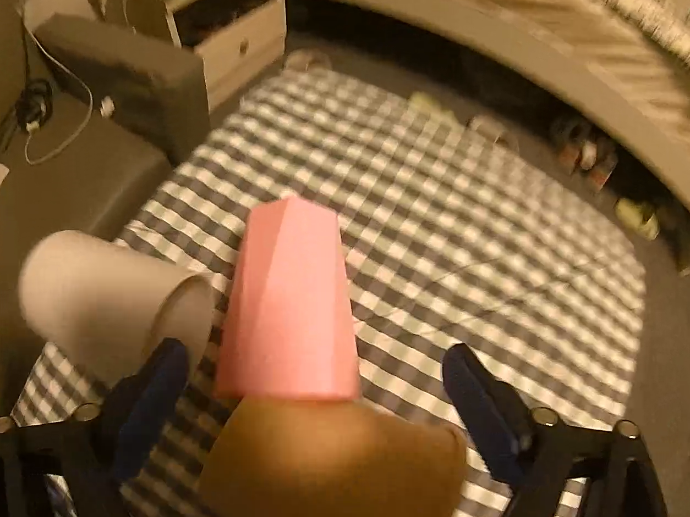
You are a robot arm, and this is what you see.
Q1. Discarding the one that sits lower in the picture, which of the pink faceted cup seen at (290, 304) or the brown cup seen at (339, 490) is kept?
A1. the pink faceted cup

Q2. If the two objects were slid sideways until they lined up along the camera's line of sight, which would be blocked from view, the pink faceted cup seen at (290, 304) or the brown cup seen at (339, 490)?
A2. the pink faceted cup

Q3. Imagine walking toward the camera from a point far beyond both objects along its line of sight. Which would you reach first, the brown cup seen at (339, 490) or the pink faceted cup seen at (290, 304)?
A3. the pink faceted cup

